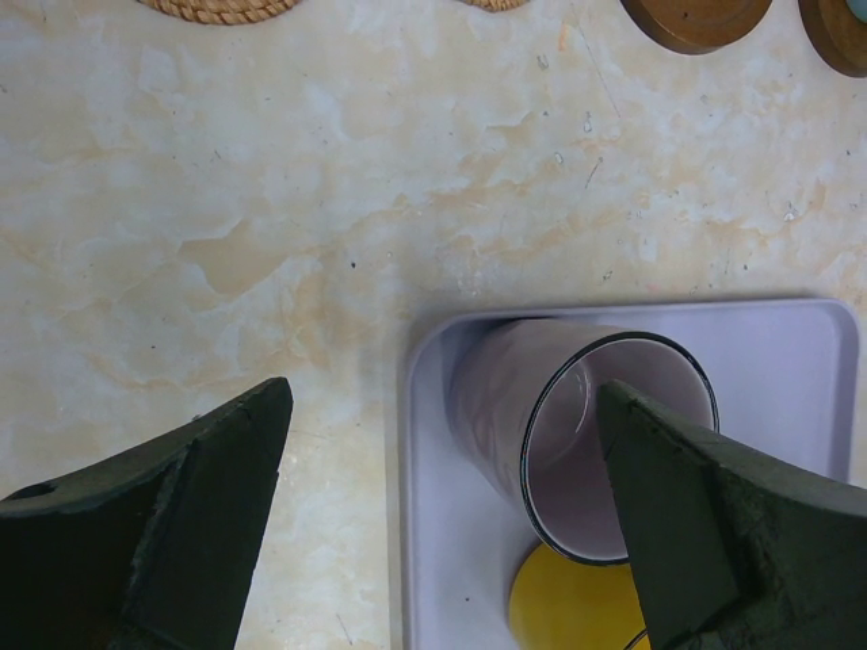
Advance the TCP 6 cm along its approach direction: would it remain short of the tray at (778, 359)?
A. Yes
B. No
A.
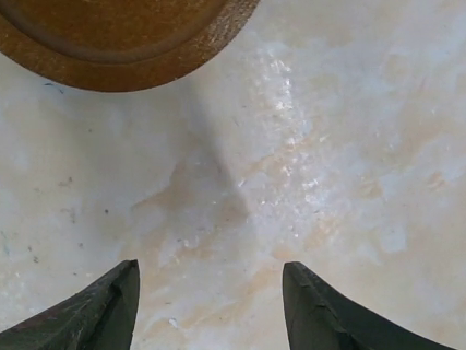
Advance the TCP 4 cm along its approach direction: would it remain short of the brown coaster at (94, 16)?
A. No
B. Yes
B.
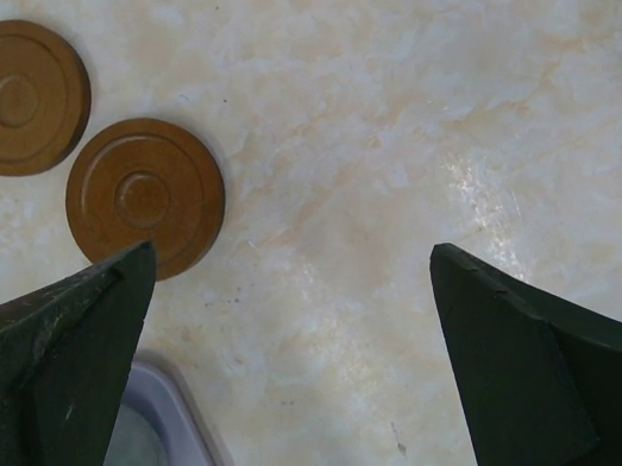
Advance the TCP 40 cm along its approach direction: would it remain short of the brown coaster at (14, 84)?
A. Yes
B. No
B.
